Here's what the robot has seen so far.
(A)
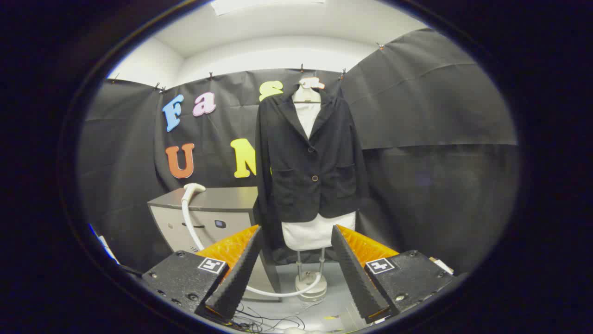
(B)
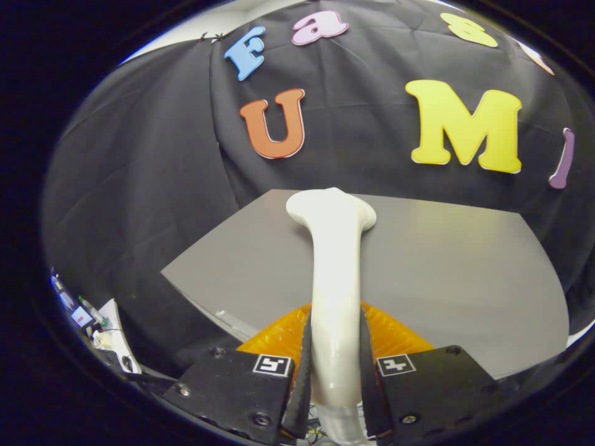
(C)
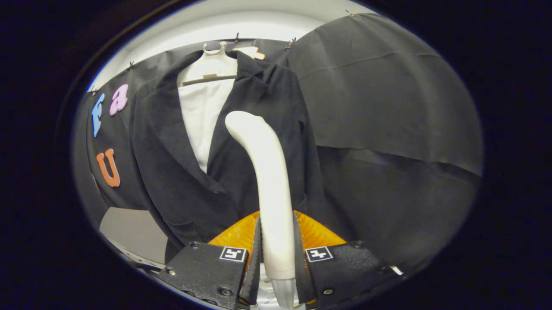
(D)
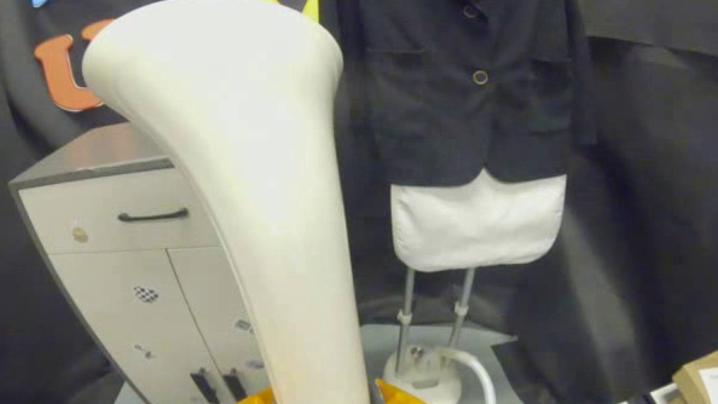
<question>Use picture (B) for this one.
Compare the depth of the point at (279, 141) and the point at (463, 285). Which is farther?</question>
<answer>Looks like the point at (279, 141).</answer>
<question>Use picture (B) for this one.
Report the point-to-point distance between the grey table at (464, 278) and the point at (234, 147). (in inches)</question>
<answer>Around 32 in, point to point.</answer>
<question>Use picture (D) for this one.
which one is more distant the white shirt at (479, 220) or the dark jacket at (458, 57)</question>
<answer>The white shirt, I'd say.</answer>
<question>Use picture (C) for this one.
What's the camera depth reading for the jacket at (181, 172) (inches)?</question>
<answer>About 8 in from the camera.</answer>
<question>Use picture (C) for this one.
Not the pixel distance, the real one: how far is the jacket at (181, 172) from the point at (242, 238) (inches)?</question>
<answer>I get 7 in.</answer>
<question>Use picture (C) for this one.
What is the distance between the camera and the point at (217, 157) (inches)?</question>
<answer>Approximately 9 in.</answer>
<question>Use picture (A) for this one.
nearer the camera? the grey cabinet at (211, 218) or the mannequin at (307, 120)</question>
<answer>The nearer one is the grey cabinet.</answer>
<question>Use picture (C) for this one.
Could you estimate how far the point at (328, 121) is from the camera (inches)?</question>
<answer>21 in.</answer>
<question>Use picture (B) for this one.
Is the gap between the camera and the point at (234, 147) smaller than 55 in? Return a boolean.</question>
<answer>true</answer>
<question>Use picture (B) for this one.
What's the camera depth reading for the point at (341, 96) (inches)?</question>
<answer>Looks like 18 in.</answer>
